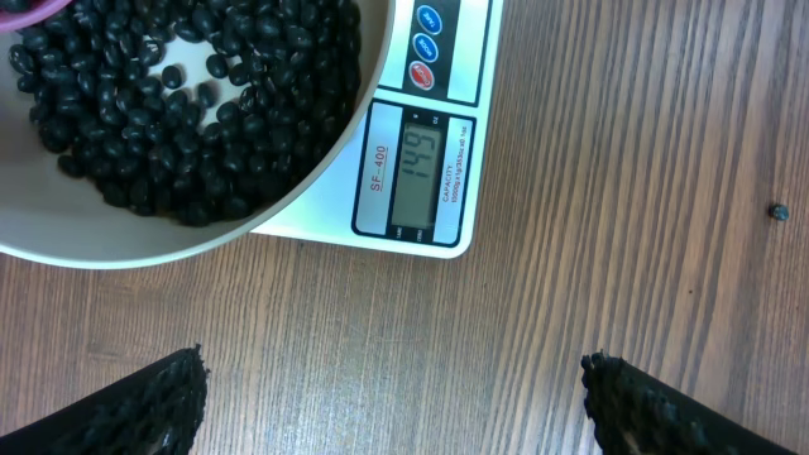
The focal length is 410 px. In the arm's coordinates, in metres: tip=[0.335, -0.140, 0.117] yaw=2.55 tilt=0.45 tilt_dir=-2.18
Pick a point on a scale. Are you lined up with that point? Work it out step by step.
Scale: pixel (388, 201)
Spot straight below the gripper: (402, 291)
Offset right in the picture: about -0.007 m
Offset up in the picture: about 0.047 m
Picture right, in the arm's axes = (cos(yaw), sin(yaw)) = (cos(2.55), sin(2.55)) = (-0.830, 0.558)
Picture up, in the arm's axes = (-sin(yaw), cos(yaw)) = (-0.558, -0.830)
Move = offset right * picture right + offset up * picture up = -0.007 * (-0.830, 0.558) + 0.047 * (-0.558, -0.830) = (-0.020, -0.043) m
Goal = tip + move = (0.335, -0.140) + (-0.020, -0.043) = (0.315, -0.183) m
Length of the move = sqrt((-0.020)^2 + (-0.043)^2) = 0.047 m
Lined up (within 0.02 m)? 0.047 >= 0.02, so no
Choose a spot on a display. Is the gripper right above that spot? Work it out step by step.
Display: pixel (413, 202)
Spot straight below the gripper: (402, 291)
Offset right in the picture: about 0.005 m
Offset up in the picture: about 0.047 m
Picture right, in the arm's axes = (cos(yaw), sin(yaw)) = (cos(2.55), sin(2.55)) = (-0.830, 0.558)
Picture up, in the arm's axes = (-sin(yaw), cos(yaw)) = (-0.558, -0.830)
Move = offset right * picture right + offset up * picture up = 0.005 * (-0.830, 0.558) + 0.047 * (-0.558, -0.830) = (-0.030, -0.036) m
Goal = tip + move = (0.335, -0.140) + (-0.030, -0.036) = (0.305, -0.176) m
Length of the move = sqrt((-0.030)^2 + (-0.036)^2) = 0.047 m
Lined up (within 0.02 m)? 0.047 >= 0.02, so no
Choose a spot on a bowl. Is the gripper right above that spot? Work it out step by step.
Bowl: pixel (63, 229)
Spot straight below the gripper: (402, 291)
Offset right in the picture: about -0.114 m
Offset up in the picture: about 0.032 m
Picture right, in the arm's axes = (cos(yaw), sin(yaw)) = (cos(2.55), sin(2.55)) = (-0.830, 0.558)
Picture up, in the arm's axes = (-sin(yaw), cos(yaw)) = (-0.558, -0.830)
Move = offset right * picture right + offset up * picture up = -0.114 * (-0.830, 0.558) + 0.032 * (-0.558, -0.830) = (0.077, -0.090) m
Goal = tip + move = (0.335, -0.140) + (0.077, -0.090) = (0.412, -0.230) m
Length of the move = sqrt(0.077^2 + (-0.090)^2) = 0.118 m
Lined up (within 0.02 m)? 0.118 >= 0.02, so no
